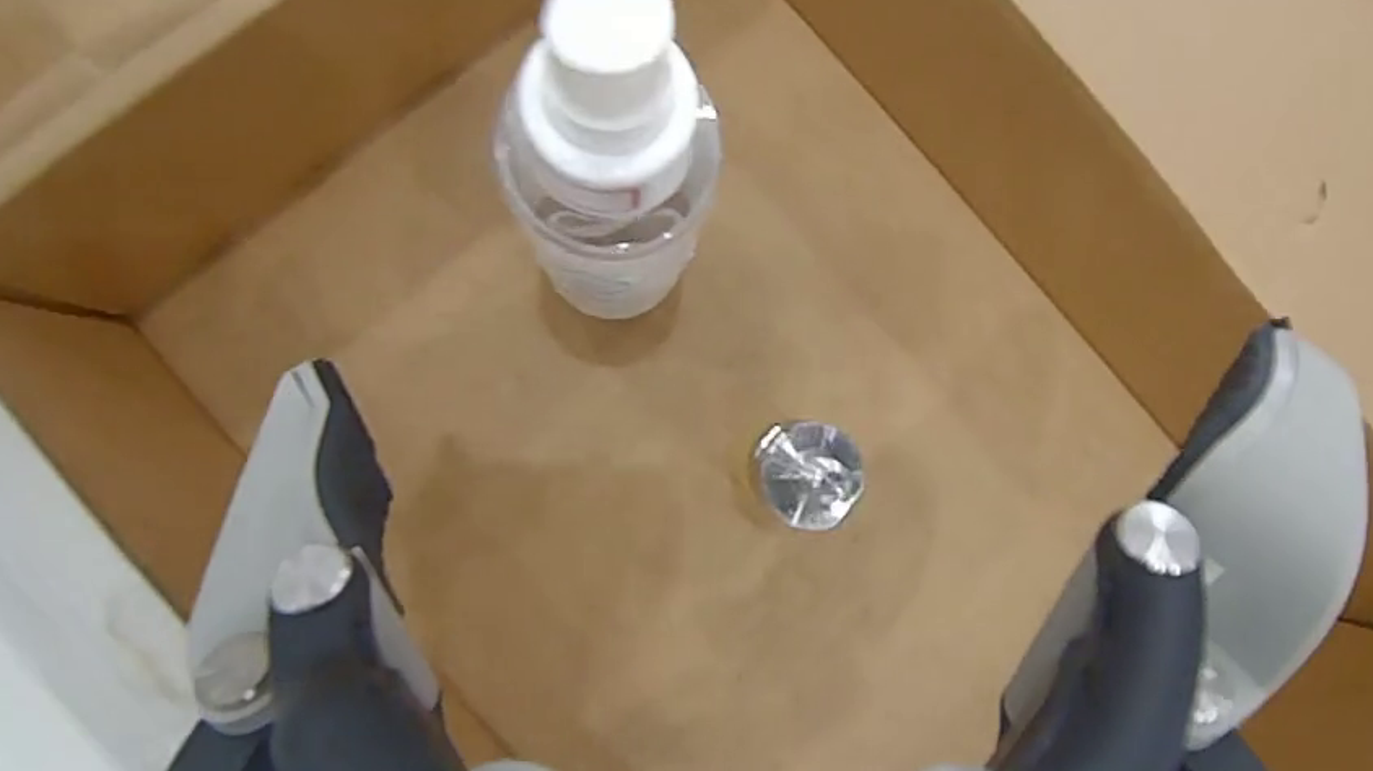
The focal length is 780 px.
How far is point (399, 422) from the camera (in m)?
0.208
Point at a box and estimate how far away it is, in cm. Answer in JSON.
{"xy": [1100, 25], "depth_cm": 19.1}
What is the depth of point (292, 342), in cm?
20.6
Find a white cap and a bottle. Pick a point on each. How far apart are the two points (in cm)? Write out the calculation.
White cap: at (609, 20), depth ≈ 8.9 cm
Bottle: at (609, 132), depth ≈ 10.5 cm
Gap across the image ≈ 1.0 cm
Depth gap = 10.5 - 8.9 = 1.6 cm
Straight-line distance = √(gap across the image² + depth gap²) = √(1.0² + 1.6²) = 1.9 cm
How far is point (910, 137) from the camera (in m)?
0.241
